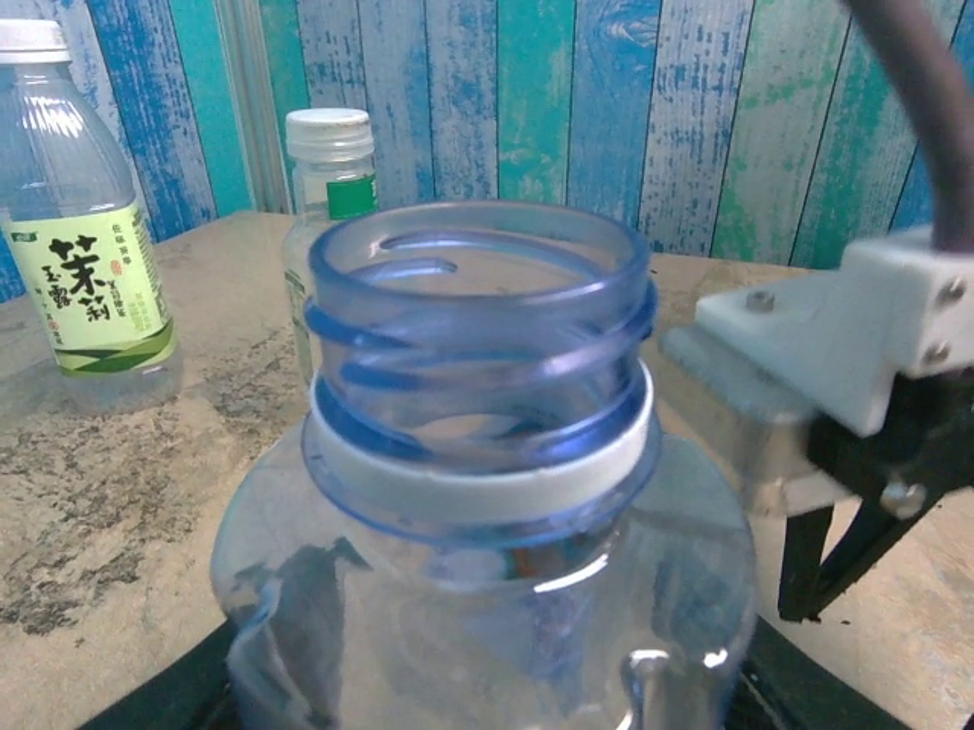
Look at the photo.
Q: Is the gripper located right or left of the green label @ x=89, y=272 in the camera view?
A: right
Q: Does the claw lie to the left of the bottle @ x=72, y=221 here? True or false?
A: false
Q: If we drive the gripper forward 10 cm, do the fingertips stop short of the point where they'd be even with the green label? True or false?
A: true
